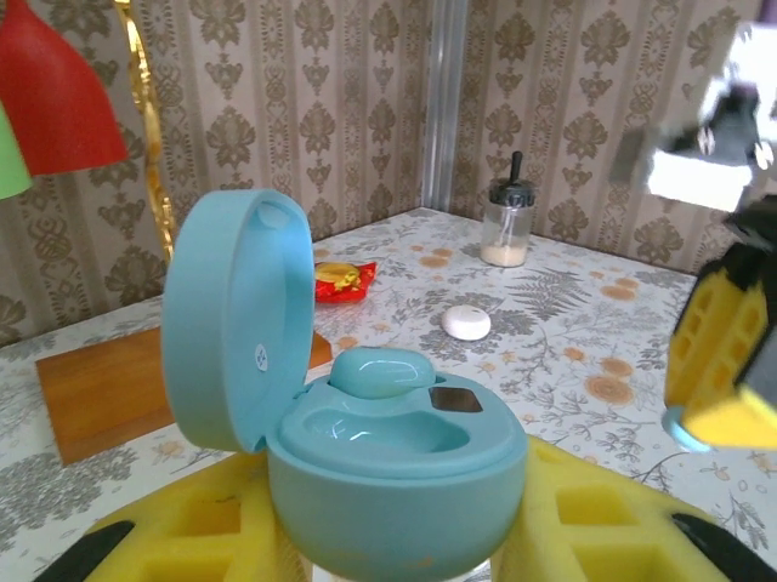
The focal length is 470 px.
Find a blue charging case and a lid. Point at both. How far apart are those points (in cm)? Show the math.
Blue charging case: pixel (397, 457), depth: about 5.7 cm
Lid: pixel (222, 237), depth: about 5.9 cm
Difference across the image: about 3.5 cm
Depth difference = 5.9 - 5.7 = 0.2 cm
Straight-line distance = sqrt(difference across the image^2 + depth difference^2) = sqrt(3.5^2 + 0.2^2) = 3.5 cm
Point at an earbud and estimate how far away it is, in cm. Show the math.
Pixel: (368, 372)
Edges: (332, 372), (434, 372)
Size in the image = 434 - 332 = 102 px
Real size: about 1.9 cm
Distance from the camera = focal length * real size / size in the image = 470 * 1.9 / 102 = 8.8 cm
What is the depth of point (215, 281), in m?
0.055
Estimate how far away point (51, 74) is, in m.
0.341
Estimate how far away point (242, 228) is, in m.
0.061
